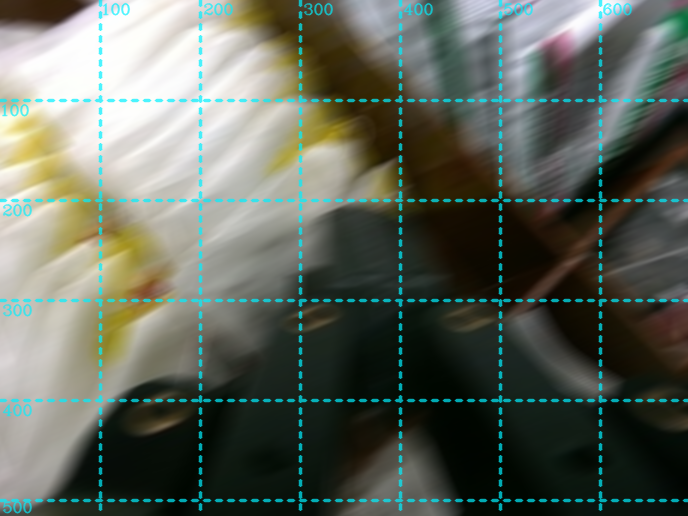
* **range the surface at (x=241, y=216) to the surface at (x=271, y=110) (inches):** 1
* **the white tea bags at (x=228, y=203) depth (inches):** 4
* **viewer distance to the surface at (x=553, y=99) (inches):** 4
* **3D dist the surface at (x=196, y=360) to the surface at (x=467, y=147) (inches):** 3
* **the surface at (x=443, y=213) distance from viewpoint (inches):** 5
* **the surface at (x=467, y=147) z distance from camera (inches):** 4
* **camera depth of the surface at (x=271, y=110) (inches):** 4
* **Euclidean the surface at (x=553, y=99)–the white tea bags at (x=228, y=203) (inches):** 3
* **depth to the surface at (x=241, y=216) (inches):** 4
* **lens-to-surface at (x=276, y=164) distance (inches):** 4
